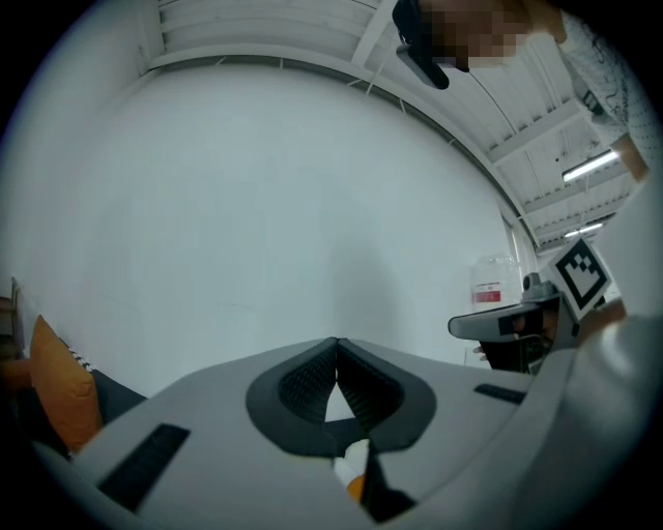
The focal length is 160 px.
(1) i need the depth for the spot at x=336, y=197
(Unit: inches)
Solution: 22.7 inches
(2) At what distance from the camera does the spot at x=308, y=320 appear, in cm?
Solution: 45.7 centimetres
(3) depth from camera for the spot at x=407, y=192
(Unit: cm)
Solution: 72.7 centimetres
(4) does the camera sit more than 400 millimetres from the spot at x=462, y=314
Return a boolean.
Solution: true
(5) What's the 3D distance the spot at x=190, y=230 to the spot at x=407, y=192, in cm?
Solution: 94.1 centimetres
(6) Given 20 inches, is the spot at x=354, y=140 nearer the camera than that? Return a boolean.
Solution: false
